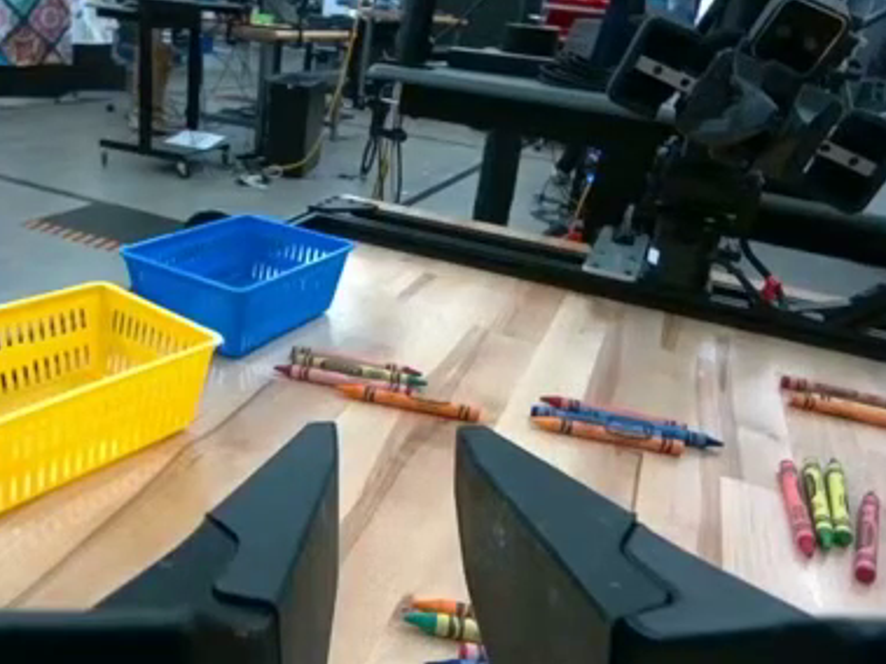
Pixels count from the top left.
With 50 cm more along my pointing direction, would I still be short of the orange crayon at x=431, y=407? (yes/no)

no

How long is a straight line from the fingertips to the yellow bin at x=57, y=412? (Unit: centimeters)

26.9 cm

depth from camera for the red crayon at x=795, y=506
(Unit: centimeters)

41.2 cm

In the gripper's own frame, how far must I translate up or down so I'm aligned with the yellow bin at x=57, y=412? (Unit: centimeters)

down: 9.8 cm

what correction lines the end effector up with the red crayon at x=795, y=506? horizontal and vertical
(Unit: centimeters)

right: 24.4 cm, down: 17.9 cm

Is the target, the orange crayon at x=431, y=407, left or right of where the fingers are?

right

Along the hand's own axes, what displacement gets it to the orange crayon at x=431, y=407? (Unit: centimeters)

right: 5.1 cm, down: 15.7 cm, forward: 33.5 cm

